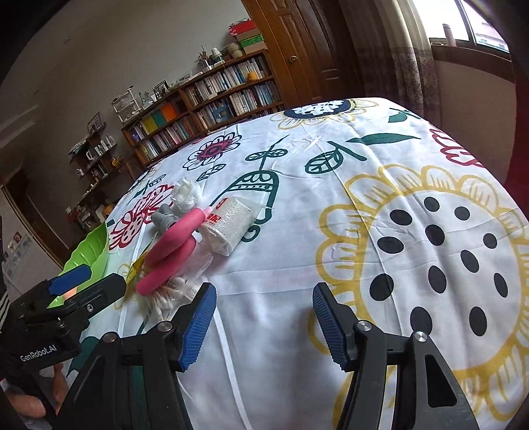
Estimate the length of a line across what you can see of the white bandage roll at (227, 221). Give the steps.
True size: about 3.6 cm
Endpoints: (212, 210), (245, 234)
Size in the image = sqrt((245 - 212)^2 + (234 - 210)^2) = 41 px
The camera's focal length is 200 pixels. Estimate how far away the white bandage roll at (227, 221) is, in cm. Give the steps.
Distance from the camera = focal length * true size / size in the image = 200 * 3.6 / 41 = 17.6 cm
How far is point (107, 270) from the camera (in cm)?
25.3
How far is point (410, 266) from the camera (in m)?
0.115
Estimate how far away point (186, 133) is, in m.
1.711
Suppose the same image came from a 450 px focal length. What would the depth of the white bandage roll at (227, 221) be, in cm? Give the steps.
Distance from the camera = focal length * true size / size in the image = 450 * 3.6 / 41 = 39.5 cm
